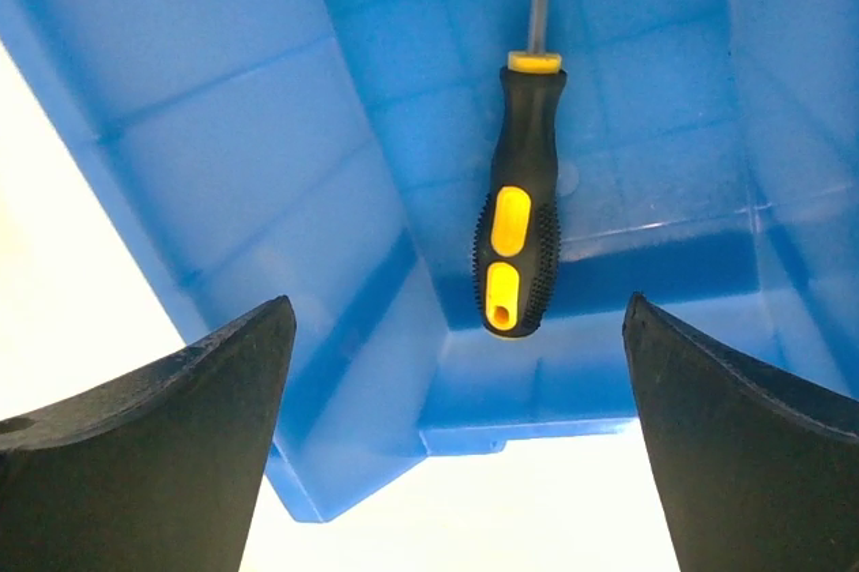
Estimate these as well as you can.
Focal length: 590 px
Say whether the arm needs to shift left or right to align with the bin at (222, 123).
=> left
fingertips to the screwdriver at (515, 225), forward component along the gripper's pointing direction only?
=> 4.8 centimetres
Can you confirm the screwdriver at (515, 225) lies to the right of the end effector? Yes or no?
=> yes
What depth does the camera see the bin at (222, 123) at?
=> 14.9 centimetres
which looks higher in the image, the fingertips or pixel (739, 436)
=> the fingertips
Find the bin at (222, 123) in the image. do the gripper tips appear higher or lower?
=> lower
